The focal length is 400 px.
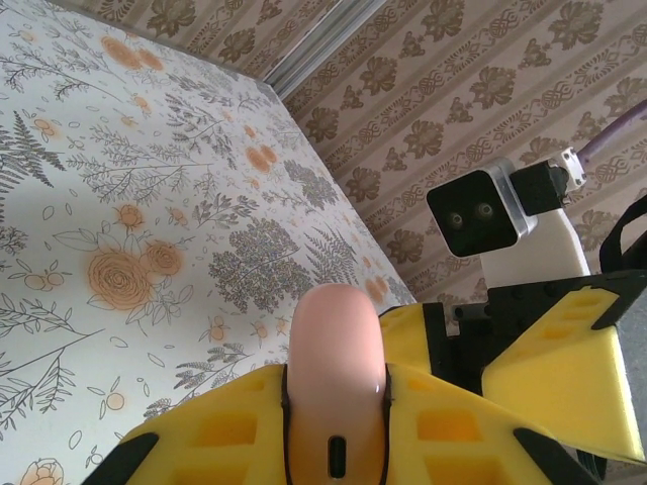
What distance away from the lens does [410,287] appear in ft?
2.430

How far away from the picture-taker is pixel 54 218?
0.239m

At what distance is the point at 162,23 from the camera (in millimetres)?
493

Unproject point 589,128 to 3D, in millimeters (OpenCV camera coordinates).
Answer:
(401, -175, 595)

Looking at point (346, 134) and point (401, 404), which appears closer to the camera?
point (401, 404)

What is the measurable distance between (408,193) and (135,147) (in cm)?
49.2

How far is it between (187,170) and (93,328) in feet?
0.632

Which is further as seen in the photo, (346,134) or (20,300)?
(346,134)

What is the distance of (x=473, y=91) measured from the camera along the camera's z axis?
648 millimetres

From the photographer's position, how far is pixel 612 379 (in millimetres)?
105

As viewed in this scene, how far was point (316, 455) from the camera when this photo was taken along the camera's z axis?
0.070 meters

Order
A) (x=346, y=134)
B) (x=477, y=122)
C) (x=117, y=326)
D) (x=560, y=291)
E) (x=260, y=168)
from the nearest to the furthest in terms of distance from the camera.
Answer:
(x=560, y=291)
(x=117, y=326)
(x=260, y=168)
(x=477, y=122)
(x=346, y=134)

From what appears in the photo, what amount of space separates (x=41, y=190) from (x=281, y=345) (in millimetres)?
207

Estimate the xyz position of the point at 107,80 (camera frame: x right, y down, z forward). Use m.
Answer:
(-0.199, -0.148, 0.354)

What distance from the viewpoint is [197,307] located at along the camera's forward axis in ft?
0.950

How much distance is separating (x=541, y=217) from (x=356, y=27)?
0.634 m

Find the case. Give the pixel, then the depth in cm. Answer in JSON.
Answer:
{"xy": [337, 344], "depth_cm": 7.5}

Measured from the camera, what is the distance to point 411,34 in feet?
2.198
